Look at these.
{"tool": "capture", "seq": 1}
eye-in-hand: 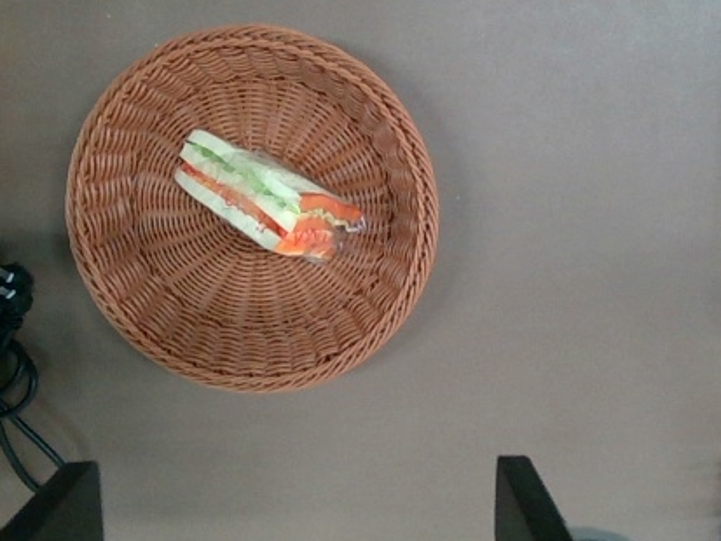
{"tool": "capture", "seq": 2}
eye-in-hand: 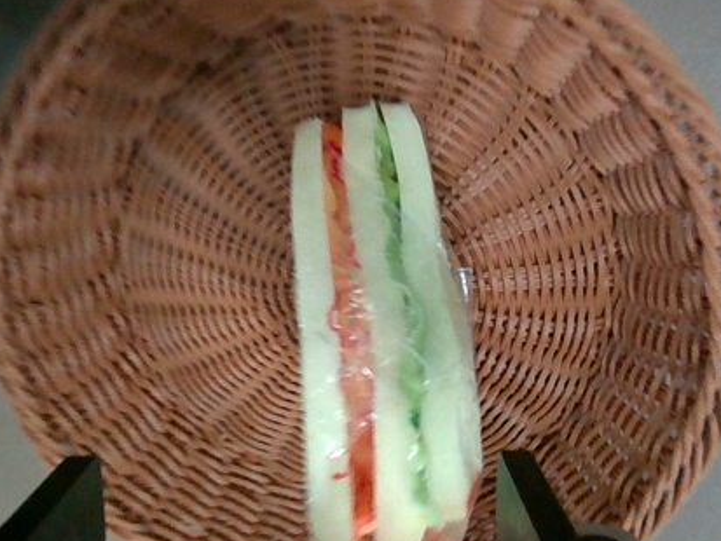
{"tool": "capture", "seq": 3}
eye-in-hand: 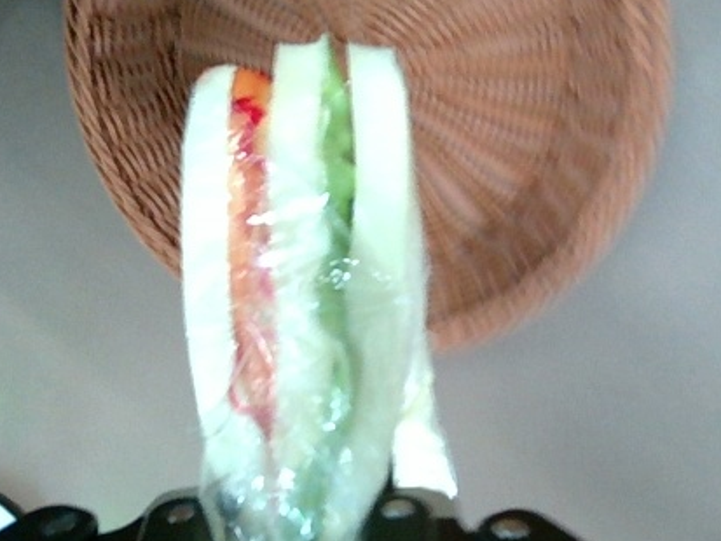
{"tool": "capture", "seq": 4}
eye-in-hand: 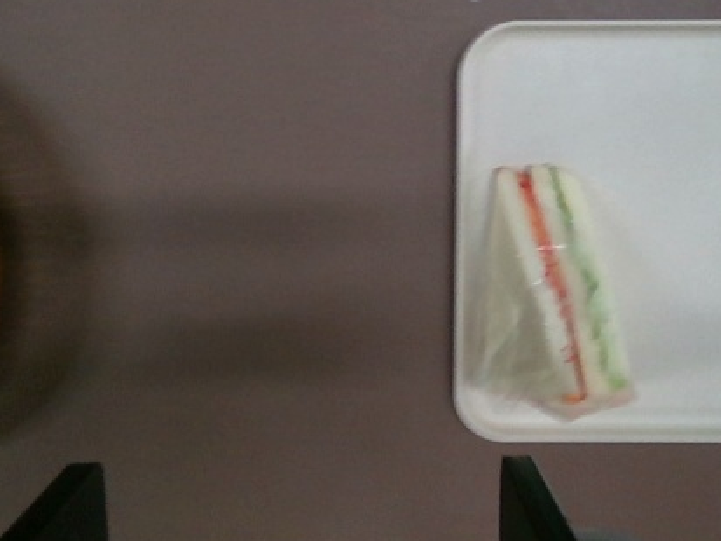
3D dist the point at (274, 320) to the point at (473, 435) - 15.4 cm
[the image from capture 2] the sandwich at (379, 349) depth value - 21.1 cm
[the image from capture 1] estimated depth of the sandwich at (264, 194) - 46.9 cm
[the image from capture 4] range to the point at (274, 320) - 45.2 cm
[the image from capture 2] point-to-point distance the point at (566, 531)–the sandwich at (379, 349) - 9.9 cm
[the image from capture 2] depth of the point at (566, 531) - 11.9 cm
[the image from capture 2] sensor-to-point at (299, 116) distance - 26.3 cm
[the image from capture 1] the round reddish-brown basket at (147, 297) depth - 58.1 cm
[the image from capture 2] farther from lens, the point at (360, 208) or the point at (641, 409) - the point at (641, 409)
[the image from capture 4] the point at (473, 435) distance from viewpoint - 45.9 cm
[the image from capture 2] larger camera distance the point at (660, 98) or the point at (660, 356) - the point at (660, 356)
